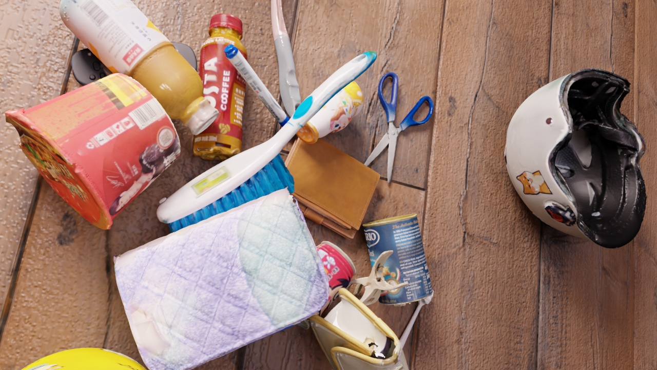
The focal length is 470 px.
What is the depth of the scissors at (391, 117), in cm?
70.8
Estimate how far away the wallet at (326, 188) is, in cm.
63.0
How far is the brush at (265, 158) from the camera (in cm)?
54.6
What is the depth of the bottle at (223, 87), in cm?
57.4
